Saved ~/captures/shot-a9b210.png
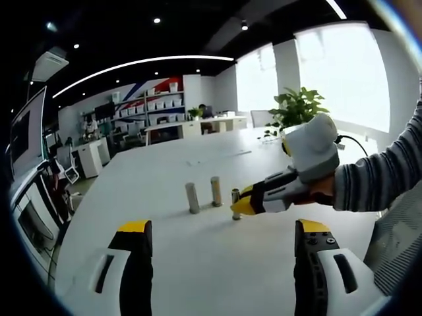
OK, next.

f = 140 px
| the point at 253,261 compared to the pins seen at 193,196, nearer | the point at 253,261 |
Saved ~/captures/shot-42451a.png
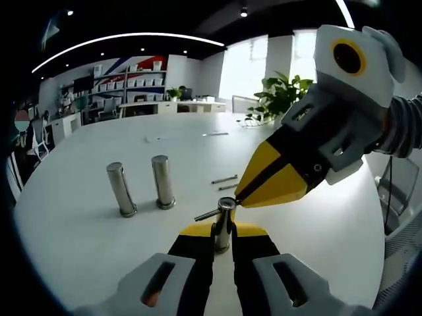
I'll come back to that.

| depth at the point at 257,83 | 2.85 meters |
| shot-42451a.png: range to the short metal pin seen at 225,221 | 0.10 meters |
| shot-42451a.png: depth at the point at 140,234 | 0.12 meters |
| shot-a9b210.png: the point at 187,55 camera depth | 3.06 meters |
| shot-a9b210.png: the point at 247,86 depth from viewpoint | 3.66 meters |
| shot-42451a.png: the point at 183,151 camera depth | 0.33 meters |
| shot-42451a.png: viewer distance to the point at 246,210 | 0.17 meters |
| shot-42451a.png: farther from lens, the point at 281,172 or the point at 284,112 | the point at 284,112 |
